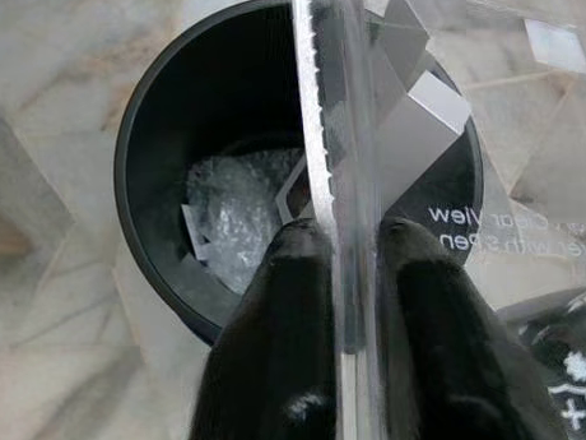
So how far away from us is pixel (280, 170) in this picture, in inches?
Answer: It's about 25.1 inches away.
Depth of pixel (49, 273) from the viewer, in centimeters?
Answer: That's 65.3 centimeters.
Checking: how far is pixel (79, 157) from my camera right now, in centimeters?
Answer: 67.4 centimeters.
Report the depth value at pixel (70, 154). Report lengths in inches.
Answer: Its depth is about 26.5 inches.
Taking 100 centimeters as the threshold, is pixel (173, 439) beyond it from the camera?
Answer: no
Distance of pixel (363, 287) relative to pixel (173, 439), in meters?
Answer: 0.636 meters
